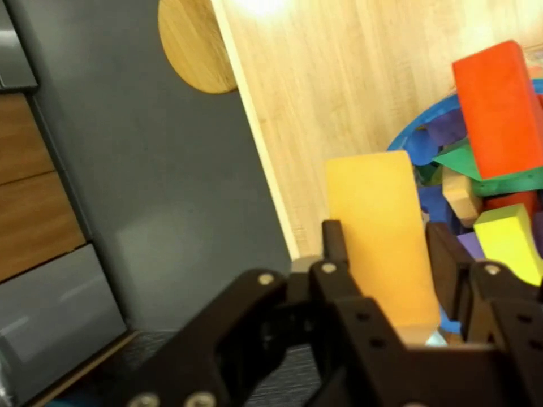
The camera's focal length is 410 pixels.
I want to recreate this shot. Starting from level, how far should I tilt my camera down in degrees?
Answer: 56 deg
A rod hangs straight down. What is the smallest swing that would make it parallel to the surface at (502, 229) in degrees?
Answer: 78 deg
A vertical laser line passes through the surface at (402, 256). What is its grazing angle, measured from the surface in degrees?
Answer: 44 deg
